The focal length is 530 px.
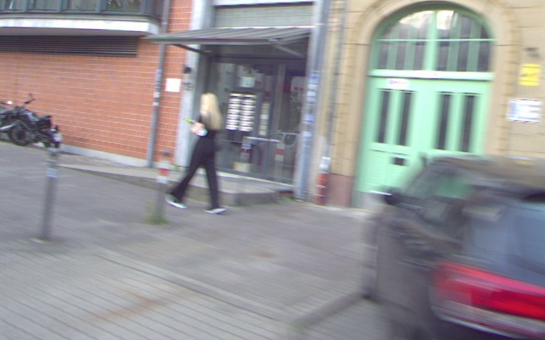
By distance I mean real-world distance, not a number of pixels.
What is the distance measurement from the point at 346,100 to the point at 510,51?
298 cm

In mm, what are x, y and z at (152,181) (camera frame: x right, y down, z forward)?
(-2140, 197, 9813)

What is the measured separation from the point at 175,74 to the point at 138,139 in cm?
187

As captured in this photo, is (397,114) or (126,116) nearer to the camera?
(397,114)

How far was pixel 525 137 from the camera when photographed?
7.71 m

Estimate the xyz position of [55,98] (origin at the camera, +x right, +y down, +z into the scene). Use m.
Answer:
(-6.00, -1.92, 15.33)

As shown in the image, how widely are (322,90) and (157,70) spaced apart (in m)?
4.72

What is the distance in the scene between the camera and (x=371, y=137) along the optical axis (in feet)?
31.7

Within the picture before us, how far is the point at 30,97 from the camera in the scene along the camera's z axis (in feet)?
52.9

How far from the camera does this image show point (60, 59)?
15245mm

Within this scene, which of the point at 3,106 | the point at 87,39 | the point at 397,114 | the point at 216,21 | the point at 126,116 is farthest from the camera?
the point at 3,106

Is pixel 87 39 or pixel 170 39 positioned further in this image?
pixel 87 39

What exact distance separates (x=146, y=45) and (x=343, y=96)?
19.0 ft

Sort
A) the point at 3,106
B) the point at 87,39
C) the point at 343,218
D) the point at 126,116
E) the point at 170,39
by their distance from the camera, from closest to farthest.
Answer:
the point at 343,218 → the point at 170,39 → the point at 126,116 → the point at 87,39 → the point at 3,106

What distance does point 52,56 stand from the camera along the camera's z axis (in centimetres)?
1547

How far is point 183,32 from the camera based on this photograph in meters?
11.7

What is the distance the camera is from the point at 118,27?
42.3 ft

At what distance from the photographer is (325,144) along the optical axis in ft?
32.7

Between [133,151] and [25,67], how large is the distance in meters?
5.46

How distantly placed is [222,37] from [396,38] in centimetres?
322

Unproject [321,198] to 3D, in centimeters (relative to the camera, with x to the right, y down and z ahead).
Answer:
(92, 50, 976)

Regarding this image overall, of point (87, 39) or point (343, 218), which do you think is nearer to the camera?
point (343, 218)

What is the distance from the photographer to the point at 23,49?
54.2ft
